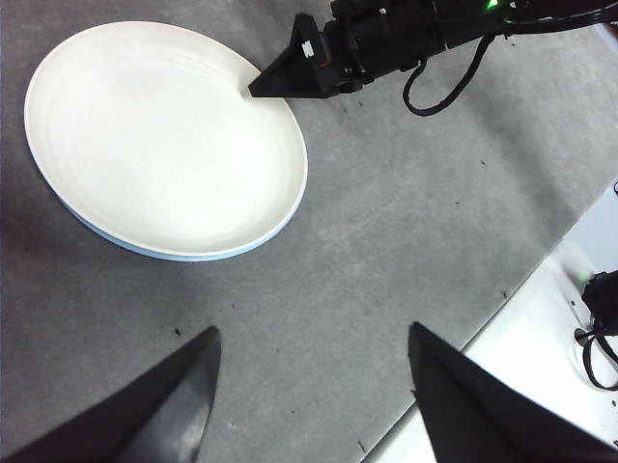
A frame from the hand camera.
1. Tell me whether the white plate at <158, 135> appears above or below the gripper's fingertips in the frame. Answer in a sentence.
In the frame, the white plate at <158, 135> is above the gripper's fingertips.
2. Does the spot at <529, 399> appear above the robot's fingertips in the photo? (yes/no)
No.
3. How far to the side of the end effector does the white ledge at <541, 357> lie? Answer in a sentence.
The sideways correction needed to align the end effector with the white ledge at <541, 357> is 22.4 centimetres to the right.
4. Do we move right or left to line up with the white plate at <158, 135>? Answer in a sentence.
With the gripper as reference, the white plate at <158, 135> sits to the left.
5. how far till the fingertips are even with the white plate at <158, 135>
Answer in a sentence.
In the gripper's forward direction, the gap from the tips to the white plate at <158, 135> measures 24.7 centimetres.
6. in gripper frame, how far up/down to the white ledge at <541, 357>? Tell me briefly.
You'd move 20.1 centimetres down.
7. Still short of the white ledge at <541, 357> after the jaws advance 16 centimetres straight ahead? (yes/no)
yes
